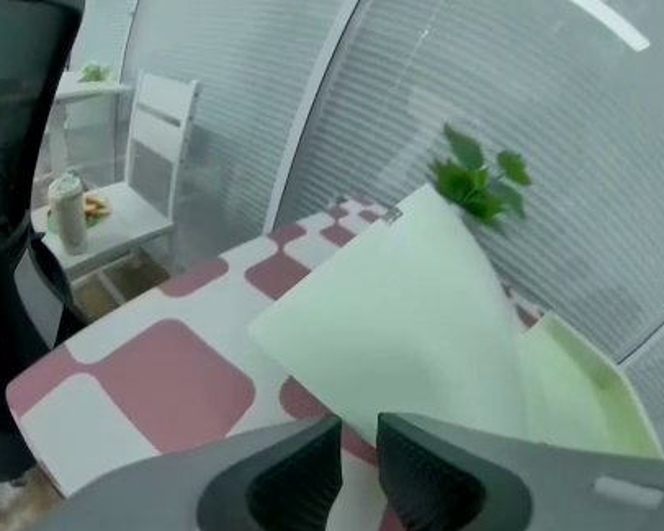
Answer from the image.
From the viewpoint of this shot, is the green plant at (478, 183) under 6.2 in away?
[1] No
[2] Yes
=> 1
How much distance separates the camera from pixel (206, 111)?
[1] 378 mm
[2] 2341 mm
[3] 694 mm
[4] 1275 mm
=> 3
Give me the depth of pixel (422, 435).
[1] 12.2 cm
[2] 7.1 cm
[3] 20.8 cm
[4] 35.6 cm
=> 2
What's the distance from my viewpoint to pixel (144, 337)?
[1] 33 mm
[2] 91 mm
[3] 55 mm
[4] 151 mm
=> 4
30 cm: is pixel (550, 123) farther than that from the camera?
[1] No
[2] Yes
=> 2
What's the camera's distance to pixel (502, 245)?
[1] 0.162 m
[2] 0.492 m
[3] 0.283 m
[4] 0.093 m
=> 2
